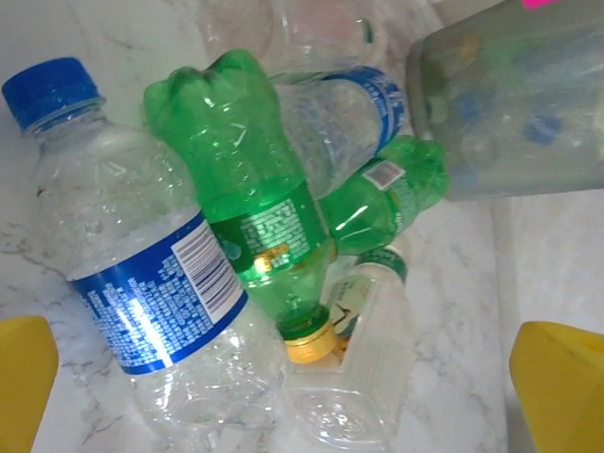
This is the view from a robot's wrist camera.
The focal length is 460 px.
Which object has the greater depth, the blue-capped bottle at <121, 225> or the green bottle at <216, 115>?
The green bottle.
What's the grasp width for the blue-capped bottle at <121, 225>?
5.2 centimetres.
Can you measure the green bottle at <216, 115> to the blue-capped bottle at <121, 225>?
6.9 centimetres.
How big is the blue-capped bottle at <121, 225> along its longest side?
14.9 centimetres.
